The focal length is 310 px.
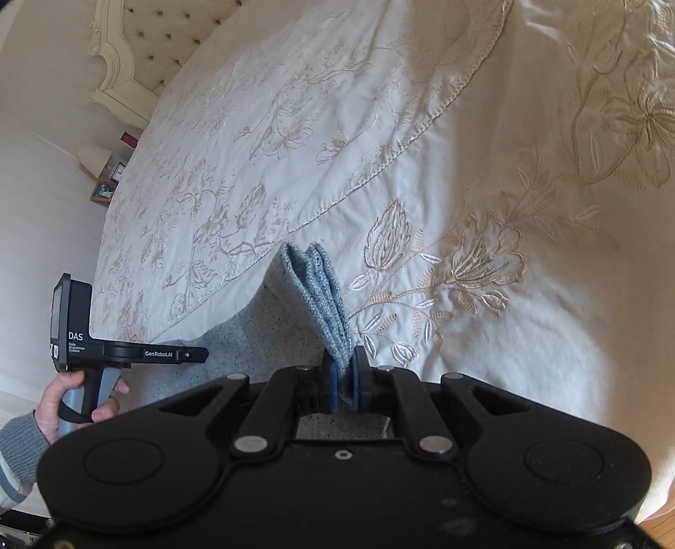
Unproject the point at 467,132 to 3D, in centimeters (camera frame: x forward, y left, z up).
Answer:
(21.2, -9.5, 11.5)

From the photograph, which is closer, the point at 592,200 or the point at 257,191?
the point at 592,200

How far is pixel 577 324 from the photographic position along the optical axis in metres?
0.130

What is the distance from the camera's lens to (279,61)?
538mm

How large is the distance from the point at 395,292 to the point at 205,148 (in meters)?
0.548

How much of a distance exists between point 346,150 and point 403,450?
29.5cm

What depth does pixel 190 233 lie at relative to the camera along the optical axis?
44.2cm

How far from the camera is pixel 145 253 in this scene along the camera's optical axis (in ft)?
1.832

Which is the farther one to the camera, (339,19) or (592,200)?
(339,19)

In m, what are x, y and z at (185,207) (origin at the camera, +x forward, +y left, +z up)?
(0.498, 0.279, 0.132)

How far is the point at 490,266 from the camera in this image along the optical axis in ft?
0.599

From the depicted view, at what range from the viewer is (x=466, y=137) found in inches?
8.36

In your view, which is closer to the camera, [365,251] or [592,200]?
[592,200]

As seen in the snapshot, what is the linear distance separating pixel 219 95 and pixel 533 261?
864 mm

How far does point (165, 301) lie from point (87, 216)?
1.984 meters

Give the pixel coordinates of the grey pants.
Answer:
[321, 295]

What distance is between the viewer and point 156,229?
55.9 centimetres

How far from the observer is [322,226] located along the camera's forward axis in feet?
0.927
